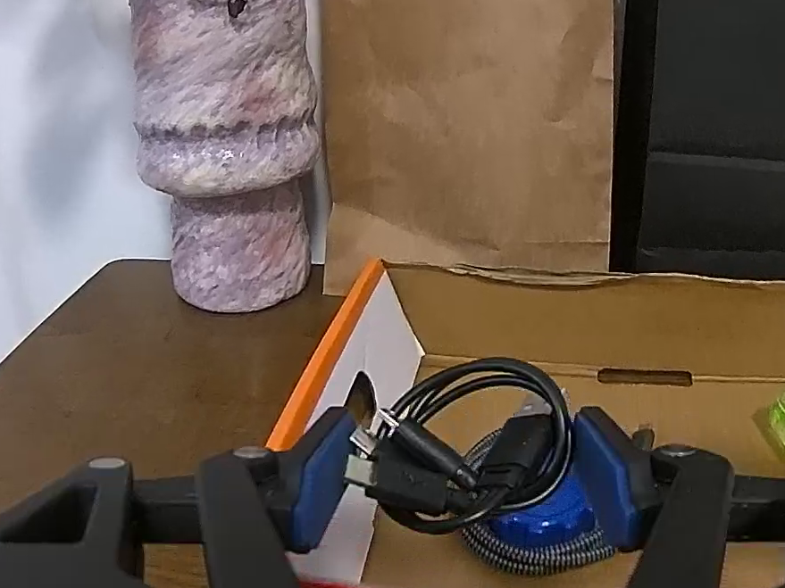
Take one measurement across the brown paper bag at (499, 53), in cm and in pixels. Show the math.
True span ~ 20.5 cm
Opposite edges: (321, 53), (612, 53)
Span in pixels = 612 - 321 = 291 px
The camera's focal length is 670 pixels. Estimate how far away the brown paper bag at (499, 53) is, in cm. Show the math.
Distance = focal length * true span / span in pixels = 670 * 20.5 / 291 = 47.2 cm
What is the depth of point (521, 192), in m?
0.451
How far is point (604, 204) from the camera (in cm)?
45.4
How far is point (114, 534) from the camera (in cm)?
7.2
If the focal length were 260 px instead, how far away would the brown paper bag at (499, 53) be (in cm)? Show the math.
Distance = focal length * true span / span in pixels = 260 * 20.5 / 291 = 18.3 cm
